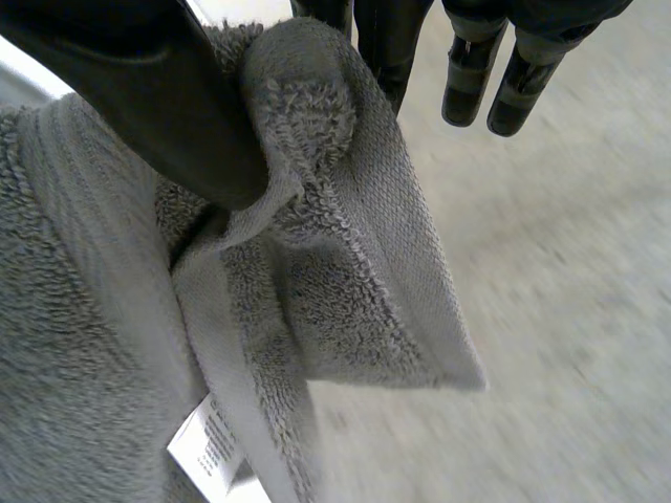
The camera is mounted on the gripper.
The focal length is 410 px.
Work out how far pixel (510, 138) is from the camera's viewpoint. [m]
The depth is 0.635 metres.
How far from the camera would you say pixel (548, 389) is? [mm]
Its depth is about 510 millimetres.
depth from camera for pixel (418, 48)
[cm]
Approximately 75.2 centimetres.
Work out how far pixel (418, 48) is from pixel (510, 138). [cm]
Straight line: 25.6 centimetres.
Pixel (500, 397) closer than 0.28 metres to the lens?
No
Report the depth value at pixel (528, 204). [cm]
Close to 59.3 centimetres.
